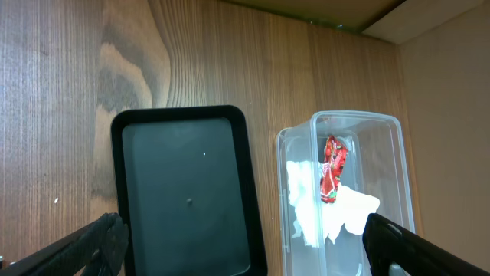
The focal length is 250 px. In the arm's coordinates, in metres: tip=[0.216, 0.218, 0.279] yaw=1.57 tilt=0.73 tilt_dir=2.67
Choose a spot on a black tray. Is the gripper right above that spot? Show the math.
Black tray: at (187, 196)
Where the gripper would land: (167, 194)
Offset right in the image ≈ 0.029 m
Offset up in the image ≈ -0.003 m
Image right, in the arm's axes = (cos(yaw), sin(yaw)) = (cos(1.57), sin(1.57)) = (0.001, 1.000)
Image up, in the arm's axes = (-sin(yaw), cos(yaw)) = (-1.000, 0.001)
Move = offset right · image right + offset up · image up = 0.029 · (0.001, 1.000) + (-0.003) · (-1.000, 0.001) = (0.003, 0.029) m
New position = tip + move = (0.216, 0.218) + (0.003, 0.029) = (0.219, 0.247) m
Distance to move = √(0.003² + 0.029²) = 0.029 m
Lined up (within 0.02 m)? 0.029 ≥ 0.02, so no
